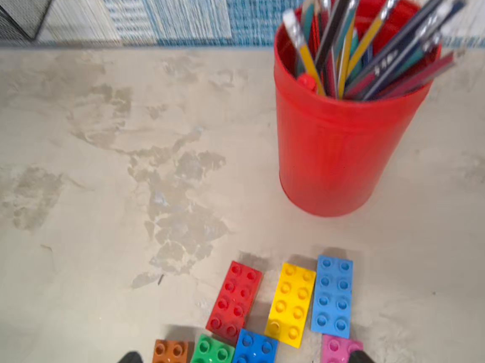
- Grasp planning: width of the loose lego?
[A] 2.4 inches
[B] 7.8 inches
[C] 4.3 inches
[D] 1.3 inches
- [D] 1.3 inches
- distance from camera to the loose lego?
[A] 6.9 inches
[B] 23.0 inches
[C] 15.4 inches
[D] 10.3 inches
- [D] 10.3 inches
